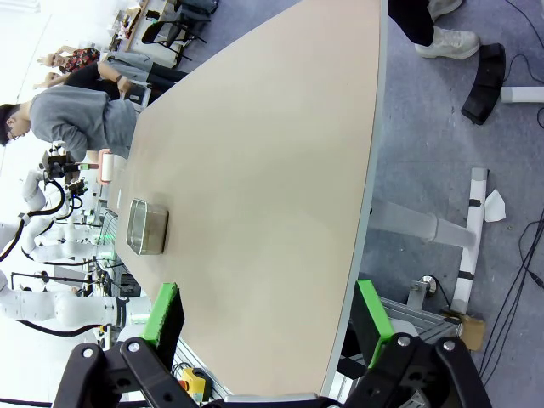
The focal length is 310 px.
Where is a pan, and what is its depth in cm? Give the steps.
Location: (146, 225)
Edge pixels: (143, 255), (150, 204)
Size in the image = √((150 - 143)² + (255 - 204)²) = 51 px
True size ≈ 11.5 cm
Depth = focal length × true size / size in the image = 310 × 11.5 / 51 = 69.9 cm
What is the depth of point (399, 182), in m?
1.175
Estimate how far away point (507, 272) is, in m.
0.802
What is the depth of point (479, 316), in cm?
84.8
